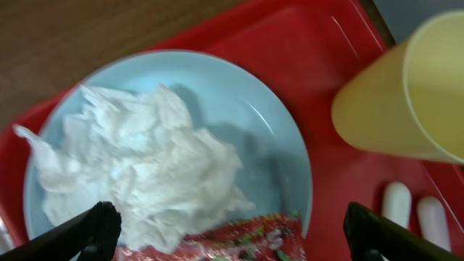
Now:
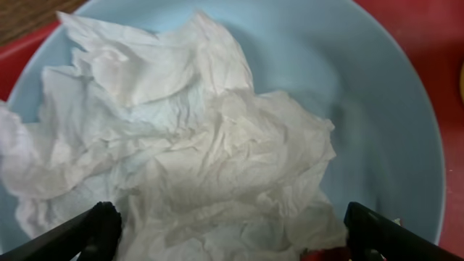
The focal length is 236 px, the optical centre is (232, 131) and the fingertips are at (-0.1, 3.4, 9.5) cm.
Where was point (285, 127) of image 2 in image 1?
[208, 148]
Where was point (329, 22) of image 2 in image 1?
[241, 83]
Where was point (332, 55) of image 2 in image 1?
[245, 102]
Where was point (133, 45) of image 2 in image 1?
[122, 101]
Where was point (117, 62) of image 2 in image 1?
[112, 112]
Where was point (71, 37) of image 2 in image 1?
[85, 98]
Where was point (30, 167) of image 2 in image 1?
[55, 175]
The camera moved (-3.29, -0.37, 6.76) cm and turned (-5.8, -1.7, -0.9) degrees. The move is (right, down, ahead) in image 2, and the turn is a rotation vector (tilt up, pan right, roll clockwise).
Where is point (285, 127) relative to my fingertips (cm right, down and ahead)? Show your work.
Match in image 1: (208, 148)
Lens distortion: small
With the camera's turn undone = (208, 148) rotated by (5.8, 1.7, 0.9) degrees = (215, 124)
Shift in x = 215 − 285 = -70 px
Pixels from centre = 215 − 232 = -17 px
Depth = (focal length × move right − pixels from centre × move ahead) / shift = (236 × (-3.29) − (-17) × 6.76) / (-70) = (-776.44 − (-114.92)) / (-70) = -661.52 / (-70) = 9.5 cm
Right of the camera = (x − centre x) × depth / focal length = (285 − 232) × 9.5 / 236 = 2.1 cm
Down from the camera = (y − centre y) × depth / focal length = (127 − 131) × 9.5 / 236 = -0.2 cm
From the fingertips = (right, down, depth) − fingertips = (2.1, -0.2, 9.5) − (-0.1, 3.4, 9.5) = (2.2, -3.6, 0.0) cm
Between the fingers? no
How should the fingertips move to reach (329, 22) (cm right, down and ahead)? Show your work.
Match in image 1: (241, 83)
Lens distortion: small
With the camera's turn undone = (241, 83) rotated by (5.8, 1.7, 0.9) degrees = (249, 58)
Shift in x = 249 − 329 = -80 px
Pixels from centre = 249 − 232 = 17 px
Depth = (focal length × move right − pixels from centre × move ahead) / shift = (236 × (-3.29) − 17 × 6.76) / (-80) = (-776.44 − 114.92) / (-80) = -891.36 / (-80) = 11.1 cm
Right of the camera = (x − centre x) × depth / focal length = (329 − 232) × 11.1 / 236 = 4.6 cm
Down from the camera = (y − centre y) × depth / focal length = (22 − 131) × 11.1 / 236 = -5.1 cm
From the fingertips = (right, down, depth) − fingertips = (4.6, -5.1, 11.1) − (-0.1, 3.4, 9.5) = (4.7, -8.5, 1.6) cm
Between the fingers? no
